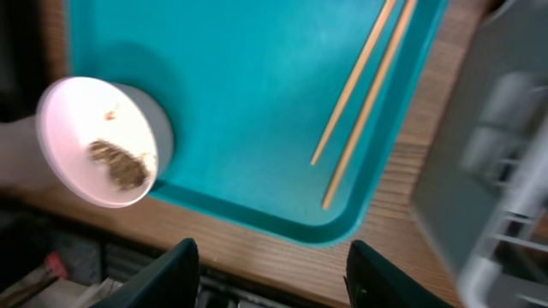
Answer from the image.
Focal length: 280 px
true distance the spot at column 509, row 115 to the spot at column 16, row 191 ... 50.9cm
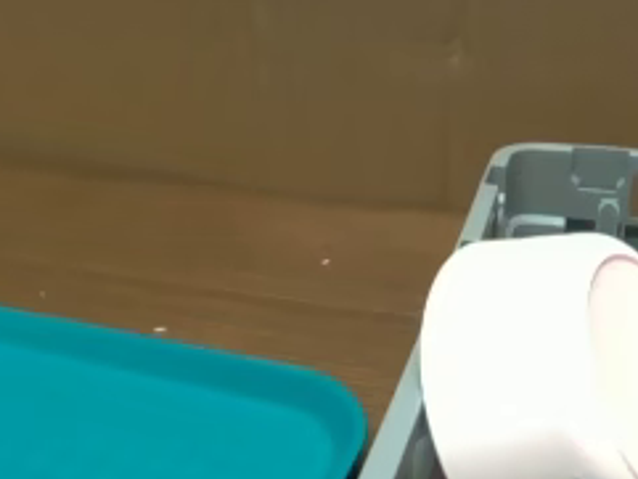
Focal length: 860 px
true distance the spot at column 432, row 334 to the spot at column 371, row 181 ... 39.3cm
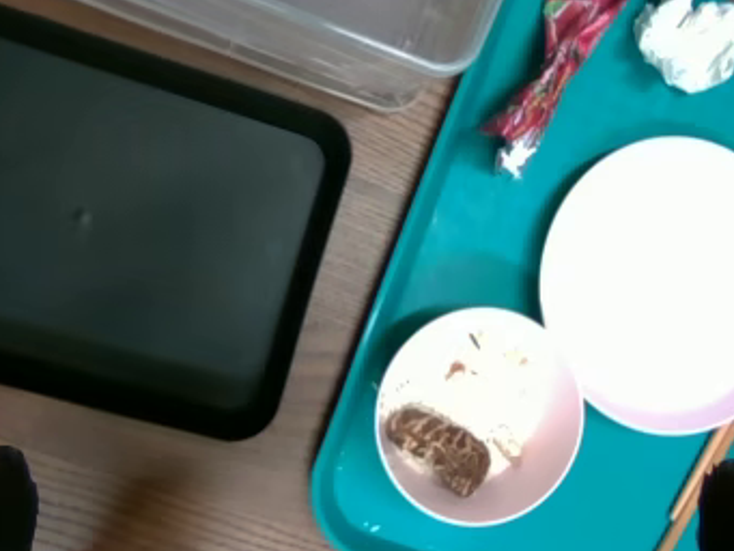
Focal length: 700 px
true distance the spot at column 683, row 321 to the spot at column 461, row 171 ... 17.7cm
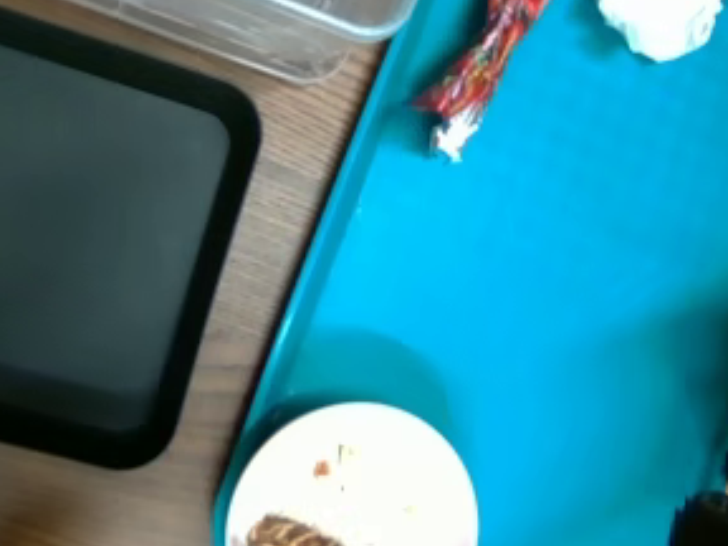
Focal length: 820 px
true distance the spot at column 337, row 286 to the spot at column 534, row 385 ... 12.3cm
